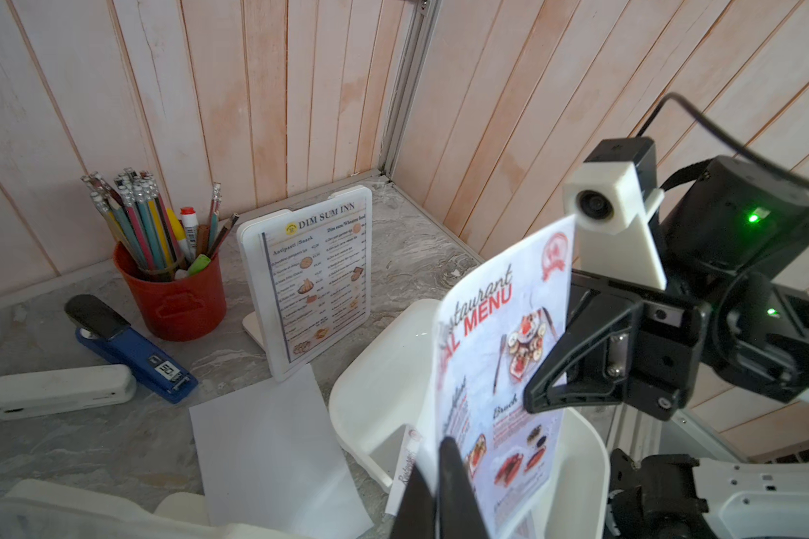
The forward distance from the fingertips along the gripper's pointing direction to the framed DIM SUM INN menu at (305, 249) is 275 millimetres.
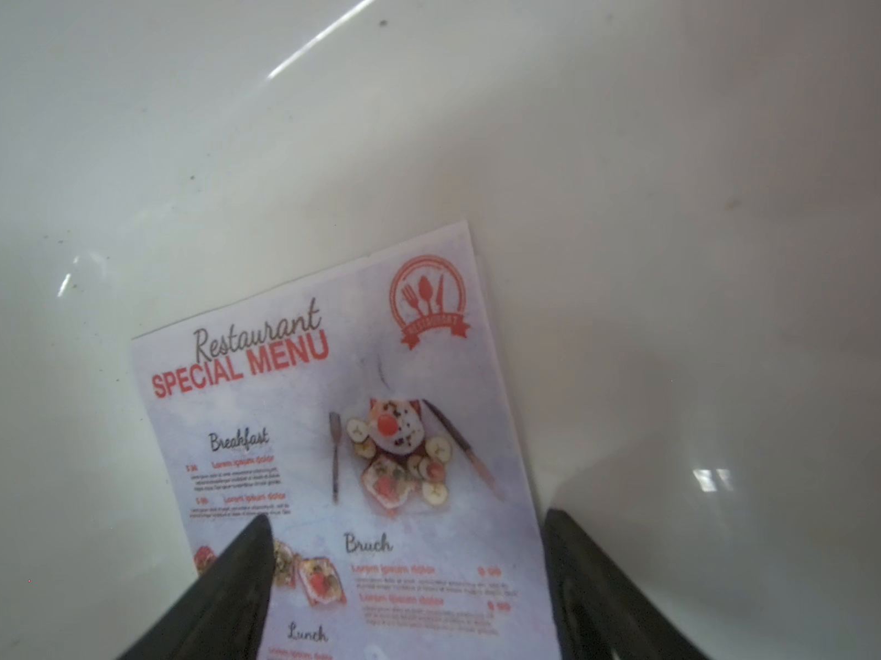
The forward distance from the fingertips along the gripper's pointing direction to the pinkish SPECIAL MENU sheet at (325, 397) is 29 millimetres.
